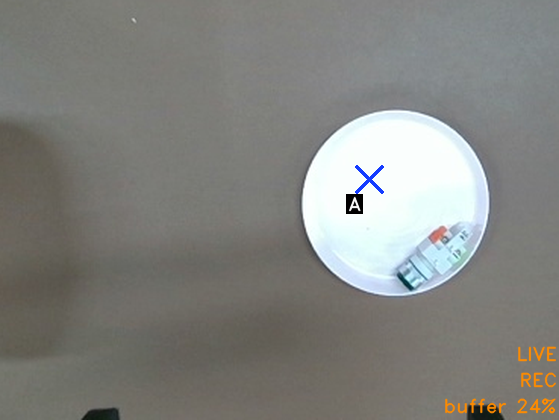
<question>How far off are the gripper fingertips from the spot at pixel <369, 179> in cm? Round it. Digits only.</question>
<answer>44</answer>
